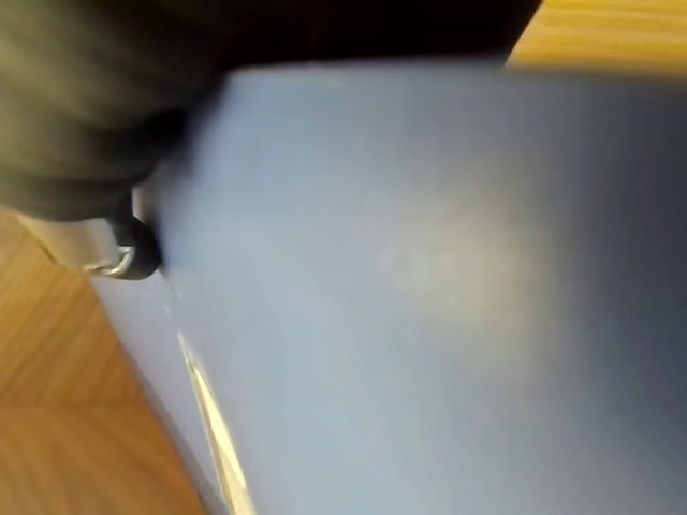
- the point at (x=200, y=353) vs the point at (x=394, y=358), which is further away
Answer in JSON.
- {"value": "point at (x=200, y=353)"}
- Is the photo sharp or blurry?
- mostly blurry
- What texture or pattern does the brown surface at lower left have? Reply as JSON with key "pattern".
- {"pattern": "wood grain"}
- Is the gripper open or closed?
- can't tell from this view
